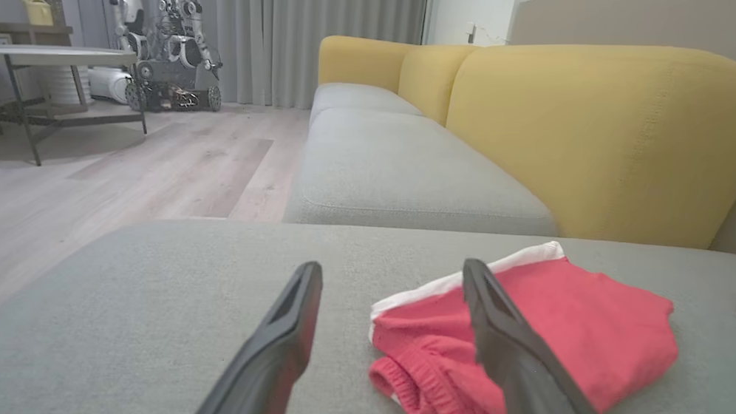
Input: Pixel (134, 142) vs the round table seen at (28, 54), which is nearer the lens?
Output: the round table seen at (28, 54)
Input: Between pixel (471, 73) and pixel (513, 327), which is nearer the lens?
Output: pixel (513, 327)
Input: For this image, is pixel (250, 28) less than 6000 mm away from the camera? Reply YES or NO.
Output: YES
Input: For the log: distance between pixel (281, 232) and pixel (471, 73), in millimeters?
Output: approx. 1210 mm
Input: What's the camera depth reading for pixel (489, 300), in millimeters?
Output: approx. 84 mm
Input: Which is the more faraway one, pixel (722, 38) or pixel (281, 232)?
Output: pixel (722, 38)
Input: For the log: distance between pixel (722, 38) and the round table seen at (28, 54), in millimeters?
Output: approx. 2321 mm
